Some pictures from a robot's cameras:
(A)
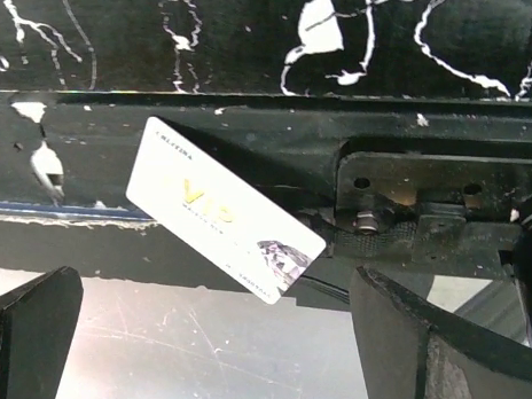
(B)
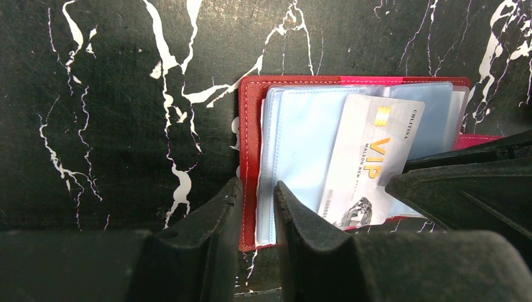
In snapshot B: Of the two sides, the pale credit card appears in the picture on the right.
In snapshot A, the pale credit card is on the left.
